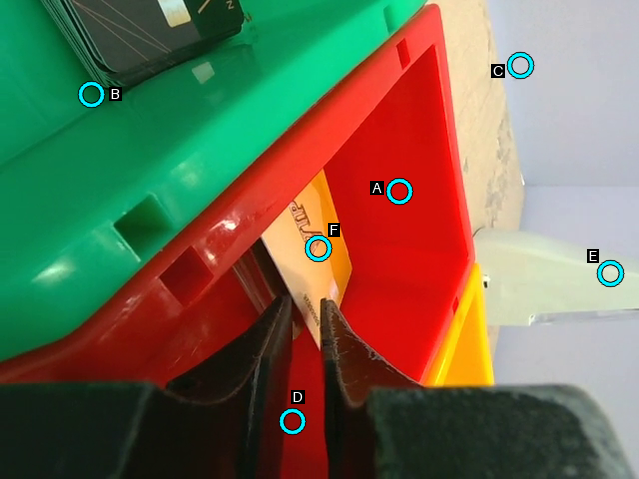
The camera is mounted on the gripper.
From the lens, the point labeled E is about 38.9 cm away.
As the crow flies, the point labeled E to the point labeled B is 45.7 cm.
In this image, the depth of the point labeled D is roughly 15.0 cm.
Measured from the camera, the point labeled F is 17.2 cm away.
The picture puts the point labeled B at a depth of 11.4 cm.
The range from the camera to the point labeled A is 17.3 cm.
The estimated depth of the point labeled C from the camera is 51.9 cm.
